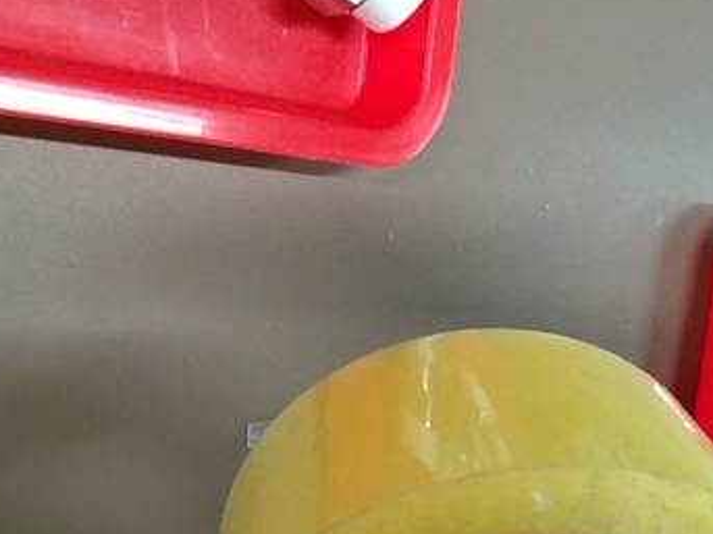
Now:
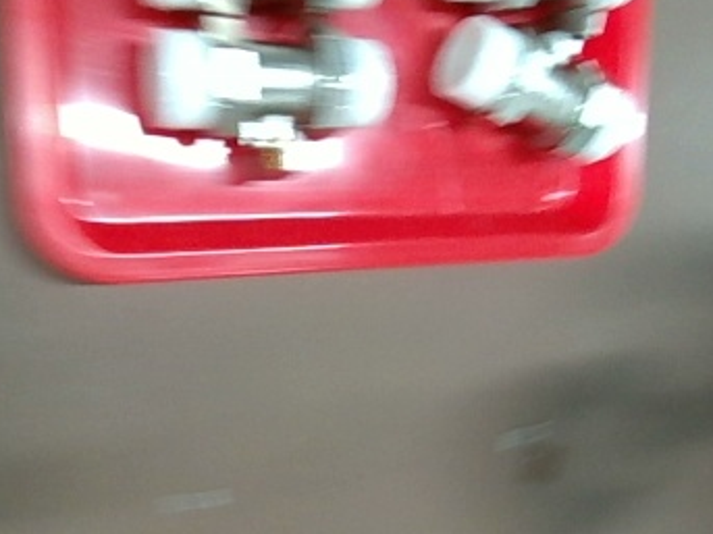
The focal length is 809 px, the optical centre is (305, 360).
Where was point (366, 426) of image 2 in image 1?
[10, 390]
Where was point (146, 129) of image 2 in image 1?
out of view
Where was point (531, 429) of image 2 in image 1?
hidden
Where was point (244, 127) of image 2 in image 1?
out of view
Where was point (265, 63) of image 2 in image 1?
out of view
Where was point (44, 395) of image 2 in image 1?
out of view
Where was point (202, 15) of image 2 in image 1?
out of view
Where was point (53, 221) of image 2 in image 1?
out of view
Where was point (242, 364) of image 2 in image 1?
out of view
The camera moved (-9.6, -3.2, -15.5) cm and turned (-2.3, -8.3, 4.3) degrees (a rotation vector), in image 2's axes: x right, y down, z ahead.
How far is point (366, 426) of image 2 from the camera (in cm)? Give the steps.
In image 1: (10, 390)
Lens distortion: small
Without the rotation = (10, 390) rotated by (2.3, 8.3, -4.3) degrees = (139, 374)
Parallax in x = 139 - 366 = -227 px
Pixels from centre = 139 - 305 = -166 px
Depth = (focal length * move right - pixels from centre * move ahead) / parallax = (809 * (-9.6) - (-166) * (-15.5)) / (-227) = (-7766.4 - 2573) / (-227) = -10339.4 / (-227) = 45.5 cm
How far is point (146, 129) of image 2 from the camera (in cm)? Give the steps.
In image 1: out of view, so can't triangulate
Estimated depth ≈ 37.0 cm
